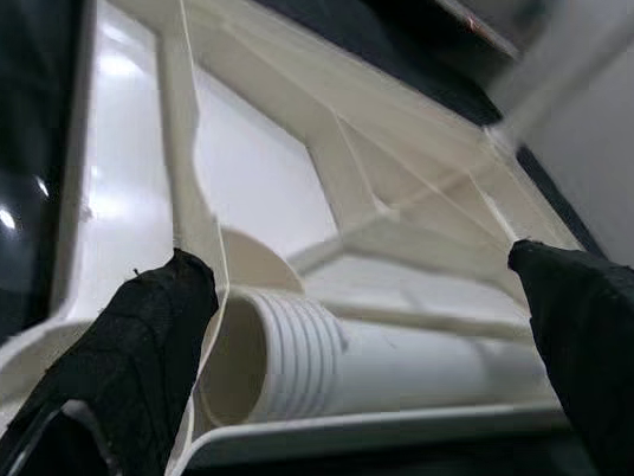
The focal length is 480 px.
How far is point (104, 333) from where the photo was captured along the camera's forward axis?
0.229 feet

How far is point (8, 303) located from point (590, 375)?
6.66 inches

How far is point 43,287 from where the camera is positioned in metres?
0.173

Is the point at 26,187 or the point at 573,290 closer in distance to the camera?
the point at 573,290

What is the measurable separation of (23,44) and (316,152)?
178 mm

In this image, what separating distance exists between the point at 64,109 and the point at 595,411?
0.253 meters

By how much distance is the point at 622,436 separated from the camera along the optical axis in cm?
7.1

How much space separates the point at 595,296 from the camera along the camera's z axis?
77 mm

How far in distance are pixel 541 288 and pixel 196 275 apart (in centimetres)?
6.8

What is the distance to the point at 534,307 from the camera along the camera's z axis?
0.097 m

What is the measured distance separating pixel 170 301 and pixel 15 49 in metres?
0.240

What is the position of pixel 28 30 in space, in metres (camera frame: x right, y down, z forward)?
(-0.159, -0.115, 0.264)

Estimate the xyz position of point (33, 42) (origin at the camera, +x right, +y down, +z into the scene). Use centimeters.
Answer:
(-15.4, -10.6, 26.0)

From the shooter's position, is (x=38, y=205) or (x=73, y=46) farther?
(x=73, y=46)

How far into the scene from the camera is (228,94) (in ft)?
1.043

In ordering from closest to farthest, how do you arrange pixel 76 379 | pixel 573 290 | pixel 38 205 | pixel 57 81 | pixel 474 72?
pixel 76 379, pixel 573 290, pixel 38 205, pixel 57 81, pixel 474 72

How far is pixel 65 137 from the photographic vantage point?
0.746ft

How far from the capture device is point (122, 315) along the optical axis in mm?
74

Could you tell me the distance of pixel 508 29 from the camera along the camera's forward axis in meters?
0.923

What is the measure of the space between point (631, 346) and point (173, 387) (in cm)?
7.1

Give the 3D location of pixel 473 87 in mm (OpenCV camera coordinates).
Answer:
(276, -266, 836)

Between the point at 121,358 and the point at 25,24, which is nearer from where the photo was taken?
the point at 121,358

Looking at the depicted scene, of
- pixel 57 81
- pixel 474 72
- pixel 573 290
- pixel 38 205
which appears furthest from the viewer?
pixel 474 72
